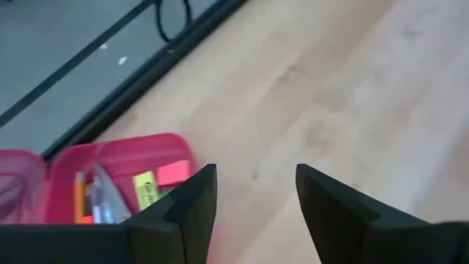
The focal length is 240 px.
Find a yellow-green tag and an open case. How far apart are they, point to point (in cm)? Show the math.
Yellow-green tag: pixel (146, 188), depth ≈ 24.3 cm
Open case: pixel (110, 180), depth ≈ 24.8 cm
Gap across the image ≈ 4.2 cm
Depth gap = 24.8 − 24.3 = 0.5 cm
Total distance = √(gap across the image² + depth gap²) = √(4.2² + 0.5²) = 4.2 cm
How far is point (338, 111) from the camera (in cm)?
26.7
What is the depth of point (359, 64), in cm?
28.5
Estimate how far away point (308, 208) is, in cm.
9.2
